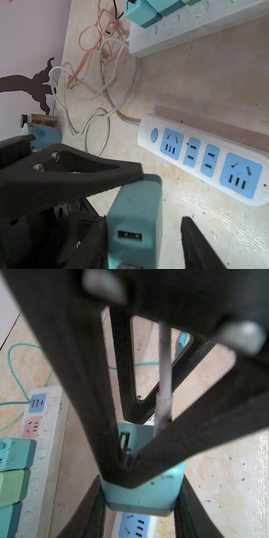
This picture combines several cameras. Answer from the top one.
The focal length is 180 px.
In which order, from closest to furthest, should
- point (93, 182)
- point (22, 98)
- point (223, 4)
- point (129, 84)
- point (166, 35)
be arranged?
1. point (93, 182)
2. point (223, 4)
3. point (166, 35)
4. point (129, 84)
5. point (22, 98)

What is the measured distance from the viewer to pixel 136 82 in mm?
345

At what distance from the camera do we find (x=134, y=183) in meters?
0.114

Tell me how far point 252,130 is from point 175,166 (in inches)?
4.61

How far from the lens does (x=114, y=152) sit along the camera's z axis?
1.280 ft

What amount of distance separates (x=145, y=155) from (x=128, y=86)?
5.47 inches

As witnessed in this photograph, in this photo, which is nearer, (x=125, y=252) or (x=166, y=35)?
(x=125, y=252)

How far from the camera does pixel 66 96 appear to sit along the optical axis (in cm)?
60.8

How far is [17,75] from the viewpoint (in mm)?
657

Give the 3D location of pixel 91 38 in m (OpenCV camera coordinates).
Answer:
(-0.121, -0.254, 0.495)

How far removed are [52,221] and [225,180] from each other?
169mm

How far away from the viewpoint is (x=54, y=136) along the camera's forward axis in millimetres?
600

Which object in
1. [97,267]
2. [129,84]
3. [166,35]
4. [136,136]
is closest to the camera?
[97,267]

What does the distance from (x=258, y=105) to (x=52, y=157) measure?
0.211 m

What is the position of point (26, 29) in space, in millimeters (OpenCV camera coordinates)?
(-380, -350, 628)

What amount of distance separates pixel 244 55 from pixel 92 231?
23.1cm

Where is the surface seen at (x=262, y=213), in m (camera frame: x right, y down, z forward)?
(0.137, 0.078, 0.187)

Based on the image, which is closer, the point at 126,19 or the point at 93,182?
the point at 93,182

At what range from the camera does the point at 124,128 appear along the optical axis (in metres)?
0.370

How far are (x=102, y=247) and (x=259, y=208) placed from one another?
181 mm

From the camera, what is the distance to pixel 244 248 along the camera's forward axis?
0.655ft

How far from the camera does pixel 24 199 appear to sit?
99 millimetres

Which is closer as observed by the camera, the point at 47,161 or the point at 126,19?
the point at 47,161
